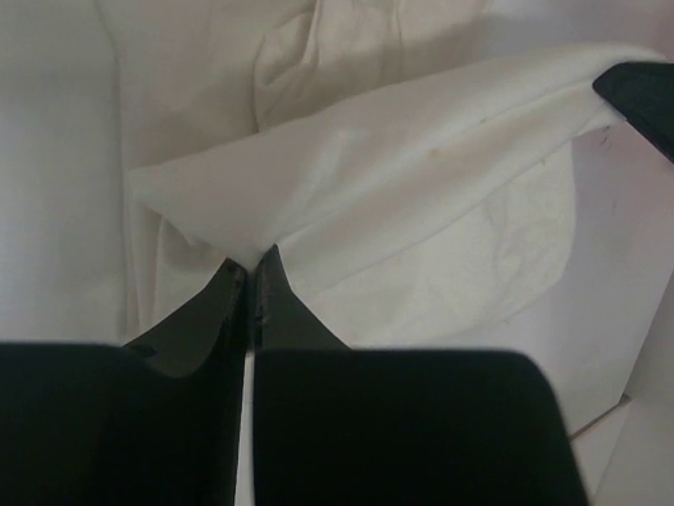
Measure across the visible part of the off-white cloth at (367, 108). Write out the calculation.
Actual size ≈ 19.1 cm
Endpoints: (123, 108), (602, 108)
Size in the image = 602 - 123 = 479 px
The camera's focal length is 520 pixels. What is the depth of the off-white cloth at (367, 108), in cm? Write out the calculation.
Distance from the camera = focal length * actual size / size in the image = 520 * 19.1 / 479 = 20.7 cm
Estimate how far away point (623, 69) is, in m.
0.203
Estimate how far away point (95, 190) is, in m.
0.205
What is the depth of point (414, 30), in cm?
24.3
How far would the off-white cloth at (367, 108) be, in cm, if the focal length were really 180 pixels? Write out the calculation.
Distance from the camera = focal length * actual size / size in the image = 180 * 19.1 / 479 = 7.2 cm
